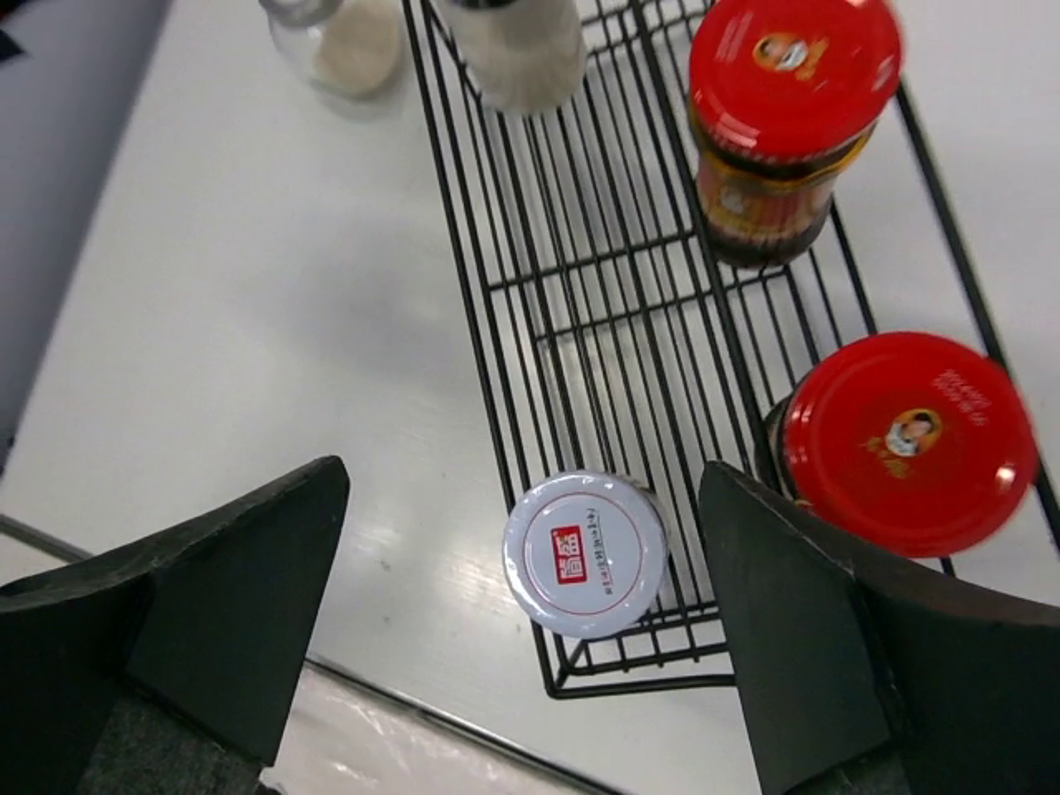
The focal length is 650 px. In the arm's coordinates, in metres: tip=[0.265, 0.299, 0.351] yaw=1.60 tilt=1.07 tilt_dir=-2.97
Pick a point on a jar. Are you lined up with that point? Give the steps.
Jar: pixel (585, 554)
Spot straight below the gripper: (599, 490)
Gap right in the image ≈ -0.006 m
Gap up in the image ≈ -0.024 m
Image right, in the arm's axes = (cos(yaw), sin(yaw)) = (cos(1.60), sin(1.60)) = (-0.029, 1.000)
Image up, in the arm's axes = (-sin(yaw), cos(yaw)) = (-1.000, -0.029)
Move = gap right · image right + gap up · image up = -0.006 · (-0.029, 1.000) + (-0.024) · (-1.000, -0.029) = (0.024, -0.005) m
Goal = tip + move = (0.265, 0.299) + (0.024, -0.005) = (0.289, 0.294) m
Distance to move = √(0.024² + (-0.005)²) = 0.025 m
Lined up (within 0.02 m)? 0.025 ≥ 0.02, so no
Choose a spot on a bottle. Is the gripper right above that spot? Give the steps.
Bottle: pixel (517, 50)
Spot straight below the gripper: (599, 490)
Gap right in the image ≈ -0.041 m
Gap up in the image ≈ 0.210 m
Image right, in the arm's axes = (cos(yaw), sin(yaw)) = (cos(1.60), sin(1.60)) = (-0.029, 1.000)
Image up, in the arm's axes = (-sin(yaw), cos(yaw)) = (-1.000, -0.029)
Move = gap right · image right + gap up · image up = -0.041 · (-0.029, 1.000) + 0.210 · (-1.000, -0.029) = (-0.209, -0.047) m
Goal = tip + move = (0.265, 0.299) + (-0.209, -0.047) = (0.056, 0.252) m
Distance to move = √((-0.209)² + (-0.047)²) = 0.214 m
Lined up (within 0.02 m)? 0.214 ≥ 0.02, so no
